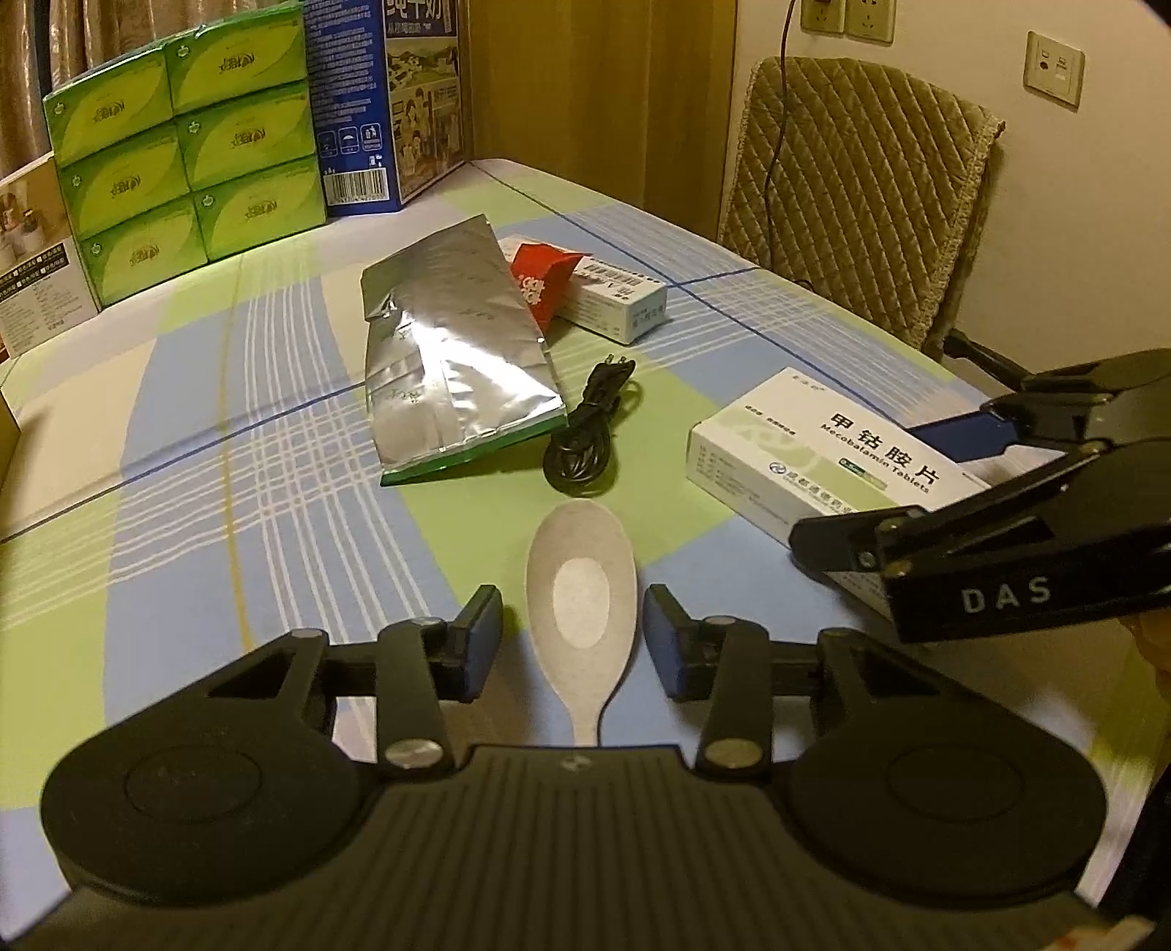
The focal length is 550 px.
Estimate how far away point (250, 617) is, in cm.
16.6
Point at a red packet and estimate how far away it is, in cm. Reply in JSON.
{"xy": [541, 282], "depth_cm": 28.2}
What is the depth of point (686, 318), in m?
0.325
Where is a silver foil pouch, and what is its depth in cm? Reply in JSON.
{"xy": [453, 366], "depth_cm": 22.5}
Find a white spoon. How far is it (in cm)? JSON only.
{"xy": [582, 606], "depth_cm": 15.8}
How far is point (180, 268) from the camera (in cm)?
41.7
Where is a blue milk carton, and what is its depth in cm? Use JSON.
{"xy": [387, 102], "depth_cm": 41.9}
